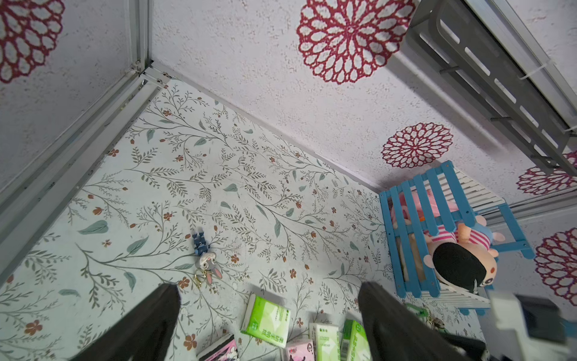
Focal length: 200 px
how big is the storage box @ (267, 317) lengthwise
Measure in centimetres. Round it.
It measures roughly 8 centimetres.
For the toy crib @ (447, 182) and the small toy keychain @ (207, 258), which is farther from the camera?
Farther: the toy crib
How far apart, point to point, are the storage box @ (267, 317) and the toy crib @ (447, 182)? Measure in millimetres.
I get 539 millimetres.
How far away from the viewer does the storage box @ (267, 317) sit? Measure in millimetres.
Roughly 331 millimetres.
